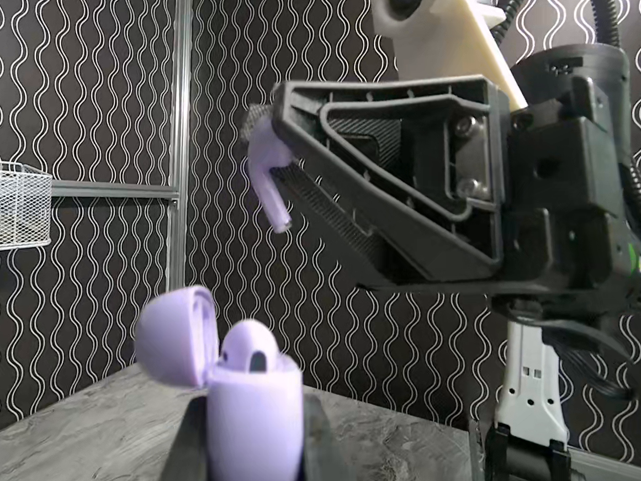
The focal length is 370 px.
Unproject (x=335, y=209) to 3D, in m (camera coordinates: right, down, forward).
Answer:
(0.004, -0.011, 0.132)

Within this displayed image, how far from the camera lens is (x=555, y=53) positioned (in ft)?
0.686

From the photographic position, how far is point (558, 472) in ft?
1.454

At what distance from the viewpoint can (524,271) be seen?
0.122m

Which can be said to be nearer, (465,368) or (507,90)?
(507,90)

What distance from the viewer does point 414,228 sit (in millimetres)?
118

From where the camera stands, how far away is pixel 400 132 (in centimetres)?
14.2

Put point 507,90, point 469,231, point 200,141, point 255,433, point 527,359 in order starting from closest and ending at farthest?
point 255,433, point 469,231, point 507,90, point 527,359, point 200,141

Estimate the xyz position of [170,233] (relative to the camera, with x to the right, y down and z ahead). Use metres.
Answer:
(-0.426, -0.020, 0.988)

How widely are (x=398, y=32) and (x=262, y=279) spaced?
0.801 metres

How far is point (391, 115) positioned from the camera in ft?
0.414

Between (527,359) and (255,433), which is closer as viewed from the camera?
(255,433)

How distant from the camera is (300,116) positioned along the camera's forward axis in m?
0.106

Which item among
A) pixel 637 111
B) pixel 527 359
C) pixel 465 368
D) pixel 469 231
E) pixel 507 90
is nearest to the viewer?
pixel 469 231

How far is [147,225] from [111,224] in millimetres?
114

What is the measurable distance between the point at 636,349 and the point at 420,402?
359 millimetres

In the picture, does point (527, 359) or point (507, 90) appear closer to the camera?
point (507, 90)

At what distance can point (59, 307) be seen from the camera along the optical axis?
696mm

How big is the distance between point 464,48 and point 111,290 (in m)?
0.884

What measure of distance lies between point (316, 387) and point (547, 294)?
0.839m

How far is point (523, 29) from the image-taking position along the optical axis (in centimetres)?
70.3

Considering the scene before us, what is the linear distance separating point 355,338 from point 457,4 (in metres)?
0.762

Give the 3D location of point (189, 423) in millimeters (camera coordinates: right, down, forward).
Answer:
(-30, 37, 81)
